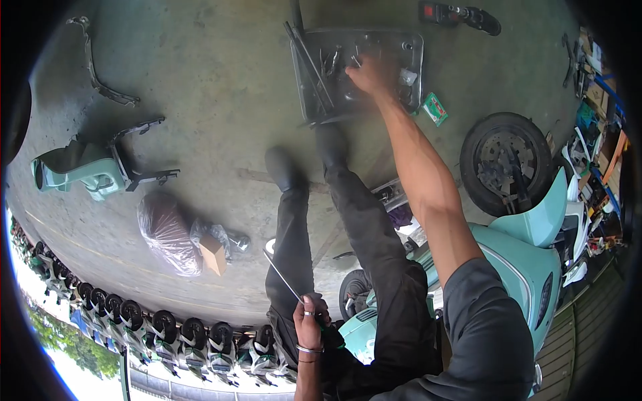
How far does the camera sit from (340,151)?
0.672m

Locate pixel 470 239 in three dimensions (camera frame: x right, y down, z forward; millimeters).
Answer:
(182, 50, 201)

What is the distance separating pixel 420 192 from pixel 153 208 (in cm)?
90.5

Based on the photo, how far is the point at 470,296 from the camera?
15.8 centimetres

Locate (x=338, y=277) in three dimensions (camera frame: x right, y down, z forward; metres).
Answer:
(0.133, 0.642, 1.591)

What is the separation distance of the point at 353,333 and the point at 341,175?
87.6cm

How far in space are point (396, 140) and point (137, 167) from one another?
92.6 cm

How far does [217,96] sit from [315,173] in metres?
0.470

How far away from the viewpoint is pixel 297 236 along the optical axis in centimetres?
59.3

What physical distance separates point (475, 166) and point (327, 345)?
843 millimetres

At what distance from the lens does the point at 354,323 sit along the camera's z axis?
0.969 m

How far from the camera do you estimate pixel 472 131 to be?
0.704 meters

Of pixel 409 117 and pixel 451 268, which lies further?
pixel 409 117

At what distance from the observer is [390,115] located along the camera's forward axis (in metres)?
0.332

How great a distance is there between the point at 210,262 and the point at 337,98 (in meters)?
1.014

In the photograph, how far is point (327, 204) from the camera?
924mm

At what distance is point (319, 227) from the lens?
1040mm

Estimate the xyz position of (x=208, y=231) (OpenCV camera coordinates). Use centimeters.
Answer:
(-55.7, 16.0, 89.3)

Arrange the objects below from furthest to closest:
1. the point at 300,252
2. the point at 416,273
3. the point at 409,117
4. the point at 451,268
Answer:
the point at 300,252
the point at 416,273
the point at 409,117
the point at 451,268

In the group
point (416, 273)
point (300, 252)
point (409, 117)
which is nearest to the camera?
point (409, 117)

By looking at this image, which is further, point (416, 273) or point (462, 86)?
point (462, 86)

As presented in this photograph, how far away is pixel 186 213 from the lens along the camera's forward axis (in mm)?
800
